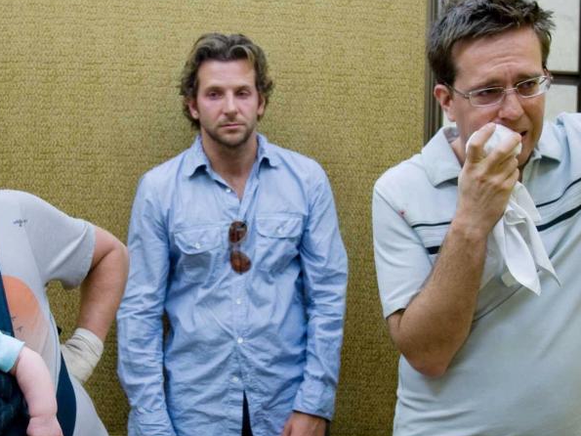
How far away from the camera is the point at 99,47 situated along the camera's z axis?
2.51 meters

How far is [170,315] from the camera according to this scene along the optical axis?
228 centimetres

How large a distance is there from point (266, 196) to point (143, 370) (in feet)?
2.17

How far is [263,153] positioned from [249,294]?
0.46 meters

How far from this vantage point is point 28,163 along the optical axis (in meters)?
2.47

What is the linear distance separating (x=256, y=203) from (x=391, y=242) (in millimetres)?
714

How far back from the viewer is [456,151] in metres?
1.70

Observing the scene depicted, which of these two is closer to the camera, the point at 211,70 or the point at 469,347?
the point at 469,347

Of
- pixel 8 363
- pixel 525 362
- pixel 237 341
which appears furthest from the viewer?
pixel 237 341

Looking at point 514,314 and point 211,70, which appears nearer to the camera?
point 514,314

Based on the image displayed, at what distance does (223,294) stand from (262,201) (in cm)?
32

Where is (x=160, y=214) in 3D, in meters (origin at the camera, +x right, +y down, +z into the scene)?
(-0.41, -0.01, 2.26)

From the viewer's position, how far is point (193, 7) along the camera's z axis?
2568 millimetres

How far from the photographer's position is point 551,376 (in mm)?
1568

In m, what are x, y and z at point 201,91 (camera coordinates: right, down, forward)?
(-0.28, -0.39, 2.29)

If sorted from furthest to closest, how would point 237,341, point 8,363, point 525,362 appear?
point 237,341 → point 525,362 → point 8,363

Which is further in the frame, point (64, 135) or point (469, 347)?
point (64, 135)

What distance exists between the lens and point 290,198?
2.33 metres

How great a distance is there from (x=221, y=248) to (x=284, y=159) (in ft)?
1.25

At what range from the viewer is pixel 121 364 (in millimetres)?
2203

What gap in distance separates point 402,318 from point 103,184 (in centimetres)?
131

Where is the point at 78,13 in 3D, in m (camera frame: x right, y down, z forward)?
(-0.73, -0.71, 2.50)

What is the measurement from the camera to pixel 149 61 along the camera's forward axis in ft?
8.35
